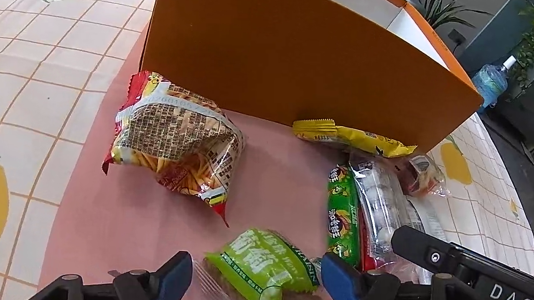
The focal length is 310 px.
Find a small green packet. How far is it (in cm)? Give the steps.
Location: (262, 265)
Edges: (239, 293), (290, 243)
Size in pixels = √((290 - 239)² + (293 - 243)²) = 71 px
Real size ≈ 3.6 cm
Depth = focal length · real size / size in pixels = 310 · 3.6 / 71 = 15.7 cm
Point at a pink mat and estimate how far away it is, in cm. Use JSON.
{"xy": [90, 207], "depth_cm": 16.2}
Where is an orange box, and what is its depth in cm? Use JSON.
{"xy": [291, 49], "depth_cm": 19.8}
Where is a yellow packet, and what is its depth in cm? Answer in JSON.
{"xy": [349, 136], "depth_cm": 20.8}
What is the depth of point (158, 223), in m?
0.175
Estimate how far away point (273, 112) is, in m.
0.251
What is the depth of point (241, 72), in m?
0.215
